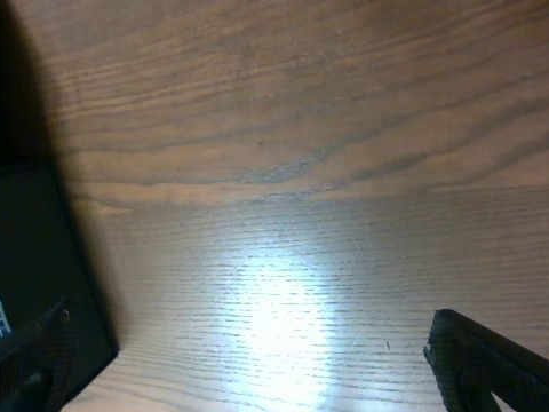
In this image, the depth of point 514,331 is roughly 0.24 metres.
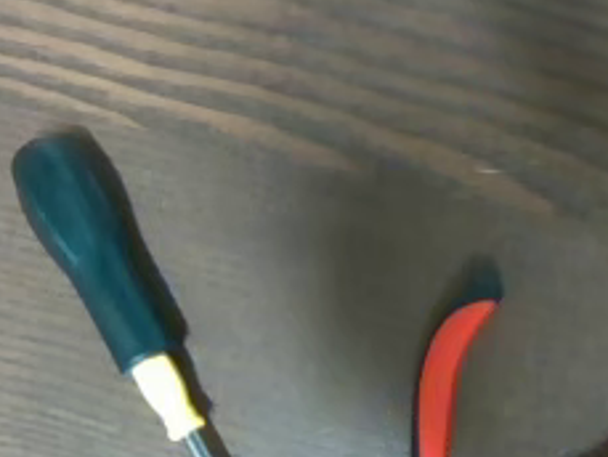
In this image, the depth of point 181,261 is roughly 0.28 metres.
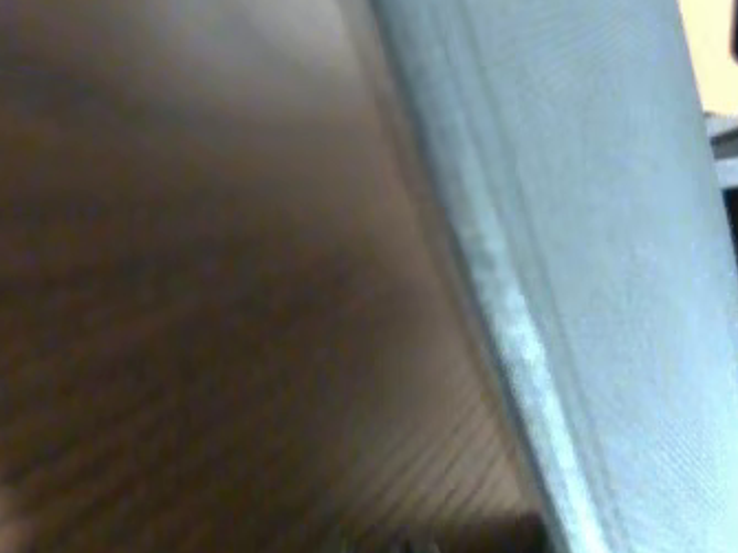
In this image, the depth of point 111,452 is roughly 0.12 metres.
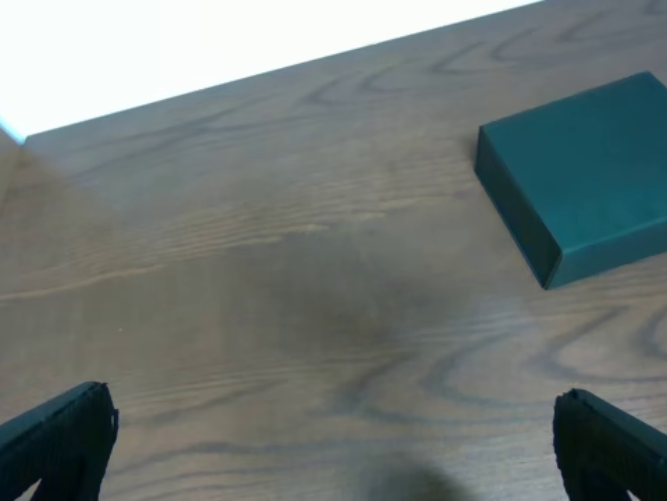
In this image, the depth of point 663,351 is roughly 0.43 metres.
